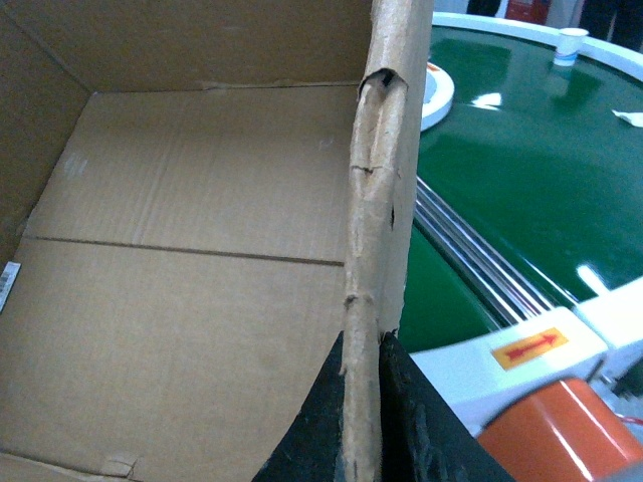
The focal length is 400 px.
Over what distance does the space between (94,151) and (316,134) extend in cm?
18.9

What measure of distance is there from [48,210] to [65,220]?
2.1 cm

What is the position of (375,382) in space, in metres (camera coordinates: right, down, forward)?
(0.009, 0.025, 0.074)

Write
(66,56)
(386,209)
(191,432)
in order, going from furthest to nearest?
(66,56) → (191,432) → (386,209)

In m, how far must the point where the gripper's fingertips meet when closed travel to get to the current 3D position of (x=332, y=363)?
0.023

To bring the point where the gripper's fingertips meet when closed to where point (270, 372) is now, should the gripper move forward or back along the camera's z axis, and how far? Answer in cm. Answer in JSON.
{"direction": "forward", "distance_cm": 14.1}

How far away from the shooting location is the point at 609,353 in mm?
410

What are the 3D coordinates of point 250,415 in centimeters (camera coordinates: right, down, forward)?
(-4.5, 9.8, 23.6)

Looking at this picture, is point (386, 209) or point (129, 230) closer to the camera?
point (386, 209)

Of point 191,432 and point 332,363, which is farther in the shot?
point 191,432

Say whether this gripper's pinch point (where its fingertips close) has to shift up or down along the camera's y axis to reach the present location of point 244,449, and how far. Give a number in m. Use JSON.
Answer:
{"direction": "down", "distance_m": 0.092}

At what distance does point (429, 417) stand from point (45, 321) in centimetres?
31.0

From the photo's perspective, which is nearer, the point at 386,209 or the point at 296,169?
the point at 386,209

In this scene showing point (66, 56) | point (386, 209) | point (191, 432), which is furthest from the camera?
point (66, 56)

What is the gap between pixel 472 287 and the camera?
1.791ft

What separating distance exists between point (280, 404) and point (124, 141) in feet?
0.815

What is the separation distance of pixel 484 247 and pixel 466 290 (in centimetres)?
9.9

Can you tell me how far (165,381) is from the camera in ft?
0.838

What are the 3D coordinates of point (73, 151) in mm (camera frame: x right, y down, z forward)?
(-214, -83, 340)

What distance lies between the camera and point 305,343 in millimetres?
244

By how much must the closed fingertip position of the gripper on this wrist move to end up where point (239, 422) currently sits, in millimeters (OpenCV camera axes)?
(-60, 79, 135)

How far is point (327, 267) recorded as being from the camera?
260mm

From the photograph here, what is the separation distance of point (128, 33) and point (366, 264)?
317mm

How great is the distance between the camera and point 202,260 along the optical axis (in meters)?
0.281

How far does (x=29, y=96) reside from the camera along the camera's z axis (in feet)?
1.024

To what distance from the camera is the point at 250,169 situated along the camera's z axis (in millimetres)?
301

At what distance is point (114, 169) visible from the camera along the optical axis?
0.324 metres
